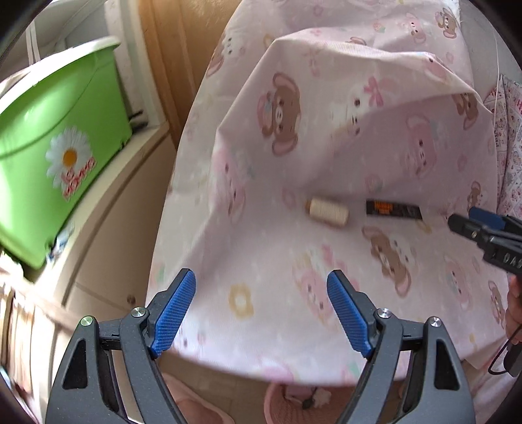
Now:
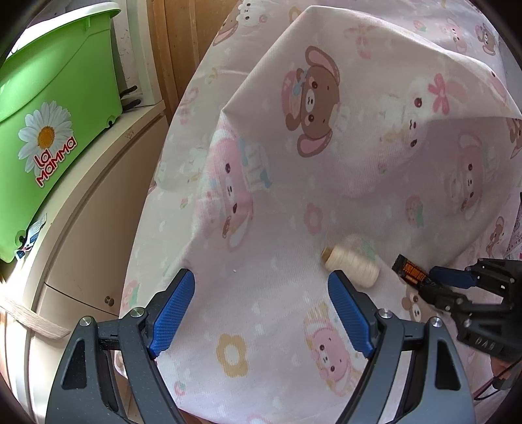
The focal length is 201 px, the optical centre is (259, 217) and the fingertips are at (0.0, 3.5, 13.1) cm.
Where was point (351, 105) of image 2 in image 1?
[308, 114]
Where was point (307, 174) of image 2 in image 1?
[280, 168]
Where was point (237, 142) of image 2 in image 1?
[230, 150]
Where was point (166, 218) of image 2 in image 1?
[183, 213]
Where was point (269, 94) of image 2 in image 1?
[249, 113]
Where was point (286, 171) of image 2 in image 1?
[267, 167]
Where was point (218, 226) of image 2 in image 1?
[223, 207]
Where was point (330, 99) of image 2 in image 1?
[294, 111]
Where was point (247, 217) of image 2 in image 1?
[243, 202]
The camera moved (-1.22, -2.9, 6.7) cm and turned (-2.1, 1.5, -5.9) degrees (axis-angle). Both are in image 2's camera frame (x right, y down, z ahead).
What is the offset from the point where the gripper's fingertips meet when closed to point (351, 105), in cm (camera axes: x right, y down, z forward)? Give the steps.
In image 1: (308, 114)
Lens distortion: too large to triangulate
Depth: about 12.9 cm
Right of the camera: about 7.2 cm
Down from the camera: about -8.9 cm
Offset = (right, down, depth) - fingertips = (7.2, -8.9, 12.9) - (0.0, 3.5, 13.1) = (7.2, -12.4, -0.2) cm
If I closed now, would that point be between the fingertips? no
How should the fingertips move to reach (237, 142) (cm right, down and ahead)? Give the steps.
In image 1: (230, 150)
Lens distortion: small
With the camera's turn undone = (230, 150) rotated by (2.1, -1.5, 5.9) degrees = (232, 138)
Disparity in x = 232 - 237 = -5 px, too small to triangulate
Depth: about 14.5 cm
Right of the camera: about -1.7 cm
Down from the camera: about -5.8 cm
Offset = (right, down, depth) - fingertips = (-1.7, -5.8, 14.5) - (0.0, 3.5, 13.1) = (-1.7, -9.3, 1.4) cm
If I closed now, would that point be between the fingertips? no
